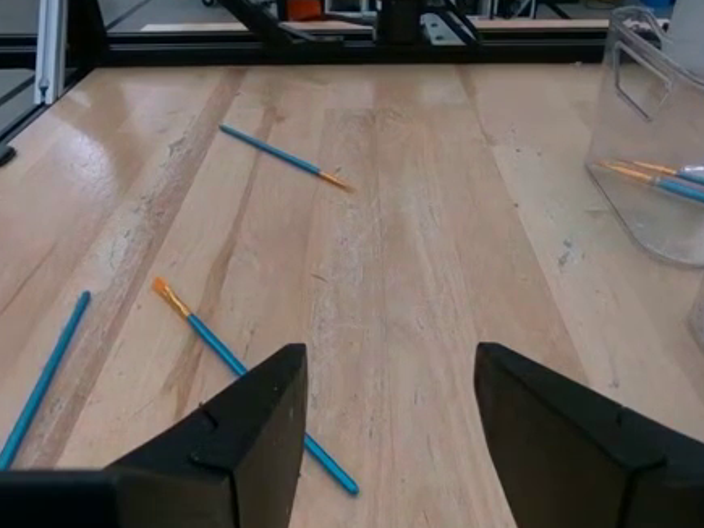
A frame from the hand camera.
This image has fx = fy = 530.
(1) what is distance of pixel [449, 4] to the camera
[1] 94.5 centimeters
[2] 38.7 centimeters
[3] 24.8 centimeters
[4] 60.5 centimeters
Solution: 4
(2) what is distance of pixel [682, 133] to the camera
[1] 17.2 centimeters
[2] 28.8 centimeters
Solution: 2
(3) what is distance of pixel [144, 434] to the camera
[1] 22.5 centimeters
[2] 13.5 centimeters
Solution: 1
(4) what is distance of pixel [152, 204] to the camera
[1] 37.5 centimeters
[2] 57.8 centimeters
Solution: 1
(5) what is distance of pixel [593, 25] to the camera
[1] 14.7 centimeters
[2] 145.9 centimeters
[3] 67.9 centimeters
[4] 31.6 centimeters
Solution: 3
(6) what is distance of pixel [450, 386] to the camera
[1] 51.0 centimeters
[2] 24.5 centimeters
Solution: 2
